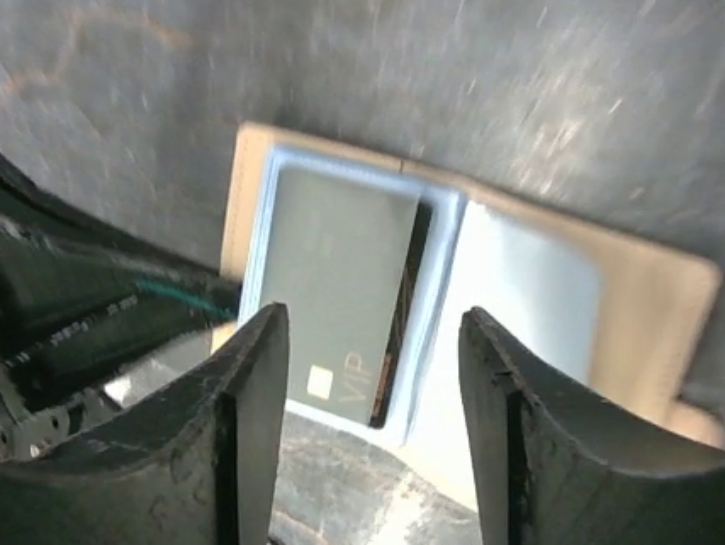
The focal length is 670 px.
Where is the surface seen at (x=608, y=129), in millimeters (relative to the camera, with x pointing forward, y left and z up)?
(187, -71, 41)

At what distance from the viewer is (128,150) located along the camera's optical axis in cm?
30.2

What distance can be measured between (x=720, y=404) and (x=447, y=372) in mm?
83

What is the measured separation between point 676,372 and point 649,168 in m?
0.059

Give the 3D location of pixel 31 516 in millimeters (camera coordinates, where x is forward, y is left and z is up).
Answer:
(46, 23, -17)

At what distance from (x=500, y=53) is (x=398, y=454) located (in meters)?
0.145

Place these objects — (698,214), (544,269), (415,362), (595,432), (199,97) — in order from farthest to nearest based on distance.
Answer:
(199,97) > (415,362) > (544,269) > (698,214) > (595,432)

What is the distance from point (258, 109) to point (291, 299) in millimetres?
76

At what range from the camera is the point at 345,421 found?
243 mm

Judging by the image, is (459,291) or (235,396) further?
(459,291)

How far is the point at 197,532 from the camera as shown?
7.6 cm

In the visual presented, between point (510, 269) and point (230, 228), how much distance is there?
117 mm

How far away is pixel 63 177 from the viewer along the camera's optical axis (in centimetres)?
33.2

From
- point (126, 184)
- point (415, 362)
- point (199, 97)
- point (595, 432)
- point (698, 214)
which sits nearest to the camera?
point (595, 432)

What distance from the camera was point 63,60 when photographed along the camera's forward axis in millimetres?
317

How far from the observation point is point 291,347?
243 millimetres

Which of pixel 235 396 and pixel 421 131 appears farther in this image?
pixel 421 131

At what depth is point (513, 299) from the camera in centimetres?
20.8

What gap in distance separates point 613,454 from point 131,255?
0.185 m

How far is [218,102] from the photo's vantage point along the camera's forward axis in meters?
0.267

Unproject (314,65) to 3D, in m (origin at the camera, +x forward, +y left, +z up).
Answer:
(0.238, 0.017, 0.075)

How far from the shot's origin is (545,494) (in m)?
0.073
